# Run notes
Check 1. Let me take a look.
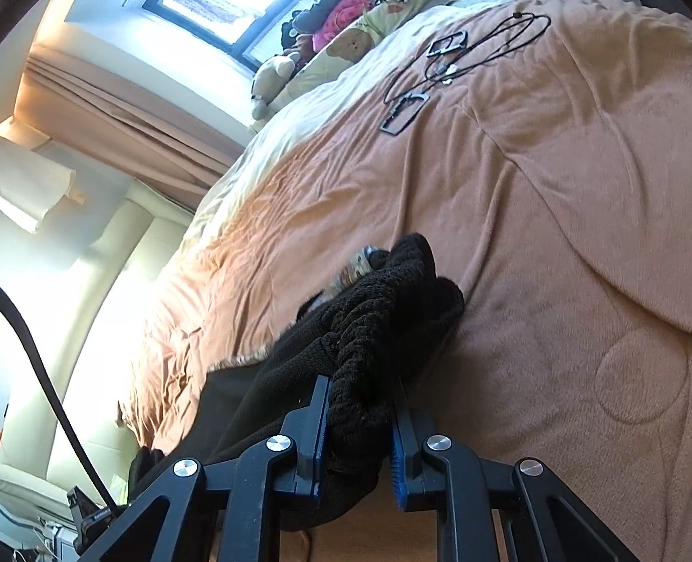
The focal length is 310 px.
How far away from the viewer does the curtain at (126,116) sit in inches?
around 46.5 inches

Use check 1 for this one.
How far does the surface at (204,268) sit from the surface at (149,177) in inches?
around 32.0 inches

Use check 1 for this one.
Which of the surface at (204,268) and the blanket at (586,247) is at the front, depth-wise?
the blanket at (586,247)

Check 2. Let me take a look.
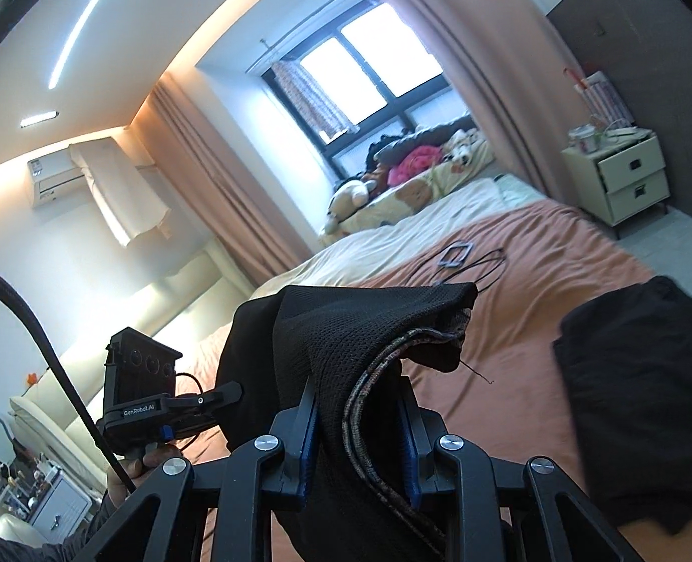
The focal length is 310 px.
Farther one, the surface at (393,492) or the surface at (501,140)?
the surface at (501,140)

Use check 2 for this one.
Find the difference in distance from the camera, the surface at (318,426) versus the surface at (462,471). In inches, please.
around 1.2 inches

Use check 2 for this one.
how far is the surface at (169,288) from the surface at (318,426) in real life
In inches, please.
around 78.2 inches

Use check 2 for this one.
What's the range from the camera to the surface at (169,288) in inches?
around 69.4 inches

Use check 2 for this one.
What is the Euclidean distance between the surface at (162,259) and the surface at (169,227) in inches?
around 9.8 inches

